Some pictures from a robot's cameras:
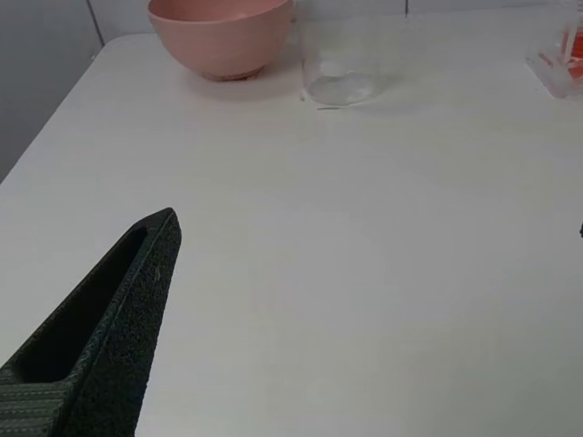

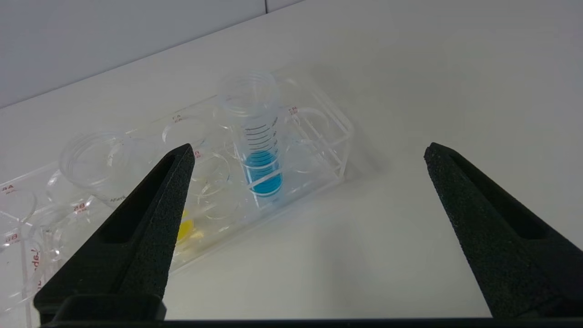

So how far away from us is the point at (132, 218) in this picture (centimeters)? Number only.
8.1

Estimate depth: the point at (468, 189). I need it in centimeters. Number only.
9.1

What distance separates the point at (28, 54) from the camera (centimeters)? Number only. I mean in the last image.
29.3

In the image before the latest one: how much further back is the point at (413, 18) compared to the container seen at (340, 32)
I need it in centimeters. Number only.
13.1

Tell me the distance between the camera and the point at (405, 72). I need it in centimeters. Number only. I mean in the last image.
33.7

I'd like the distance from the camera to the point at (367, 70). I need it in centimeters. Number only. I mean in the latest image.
34.0

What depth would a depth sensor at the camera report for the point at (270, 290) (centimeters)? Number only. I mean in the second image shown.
21.6

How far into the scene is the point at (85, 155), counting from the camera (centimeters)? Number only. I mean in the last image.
28.2

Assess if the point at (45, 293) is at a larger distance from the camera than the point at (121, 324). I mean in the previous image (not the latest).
yes

